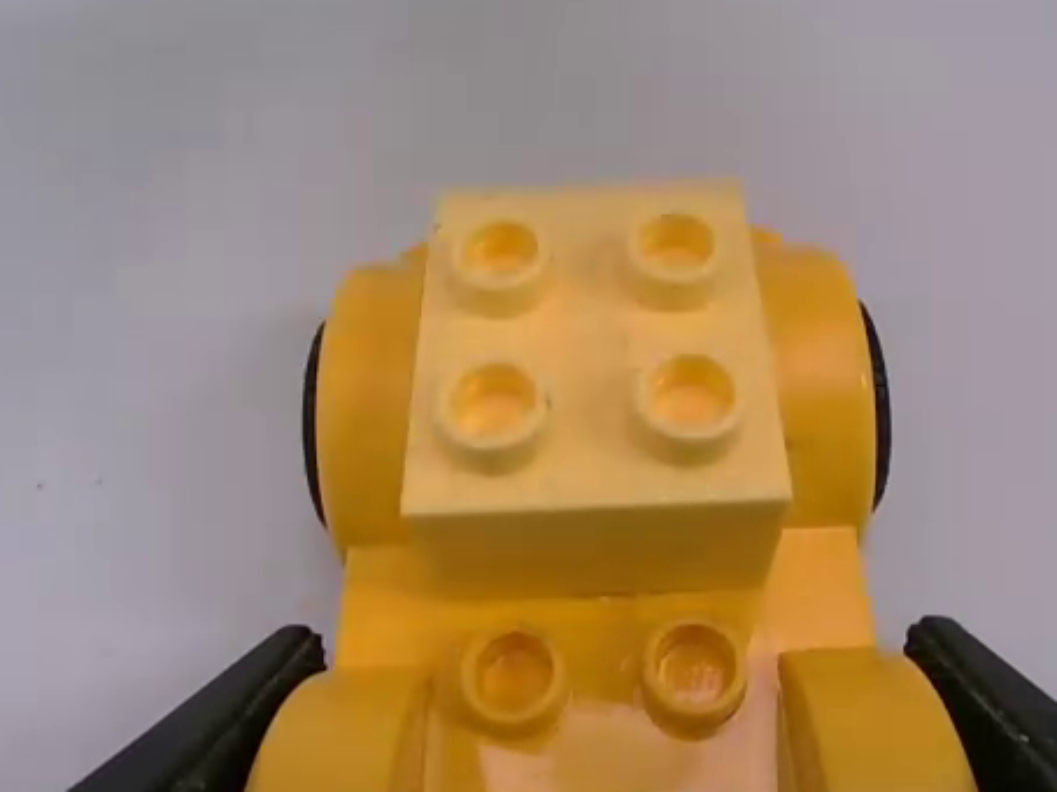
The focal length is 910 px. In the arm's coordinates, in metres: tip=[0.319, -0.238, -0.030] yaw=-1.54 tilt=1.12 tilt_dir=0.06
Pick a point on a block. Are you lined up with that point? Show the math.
Block: pixel (592, 441)
Going straight down, the gripper lands at: (620, 674)
Error right in the picture: about -0.001 m
Error up in the picture: about 0.009 m
Picture right, in the arm's axes = (cos(yaw), sin(yaw)) = (cos(-1.54), sin(-1.54)) = (0.031, -1.000)
Picture up, in the arm's axes = (-sin(yaw), cos(yaw)) = (1.000, 0.031)
Move = error right * picture right + error up * picture up = -0.001 * (0.031, -1.000) + 0.009 * (1.000, 0.031) = (0.009, 0.001) m
Target = tip + move = (0.319, -0.238) + (0.009, 0.001) = (0.328, -0.237) m
Distance to move = sqrt(0.009^2 + 0.001^2) = 0.009 m
Lined up (within 0.02 m)? 0.009 < 0.02, so yes
